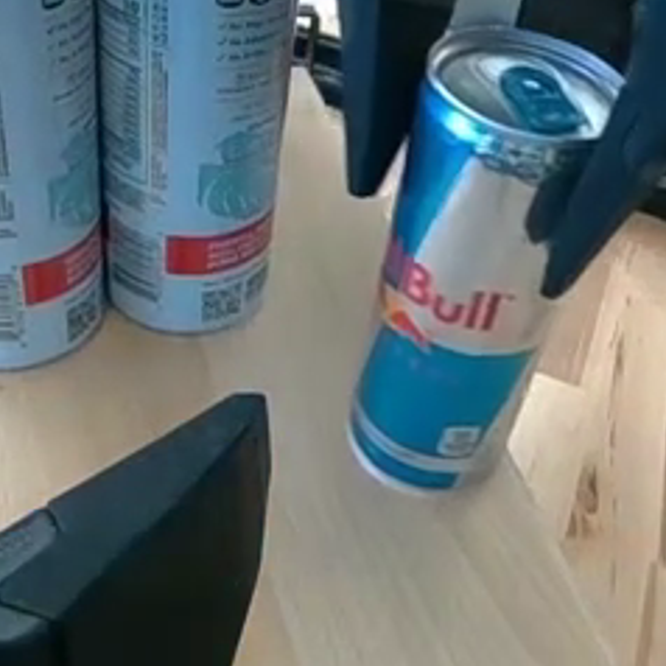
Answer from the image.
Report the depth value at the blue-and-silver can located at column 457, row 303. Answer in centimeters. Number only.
23.6

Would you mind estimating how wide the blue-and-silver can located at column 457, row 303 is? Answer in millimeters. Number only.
42

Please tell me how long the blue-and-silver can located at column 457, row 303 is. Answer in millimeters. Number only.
142

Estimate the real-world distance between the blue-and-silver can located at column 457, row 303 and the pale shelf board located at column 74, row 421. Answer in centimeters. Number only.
13.1

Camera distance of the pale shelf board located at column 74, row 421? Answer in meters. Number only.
0.280

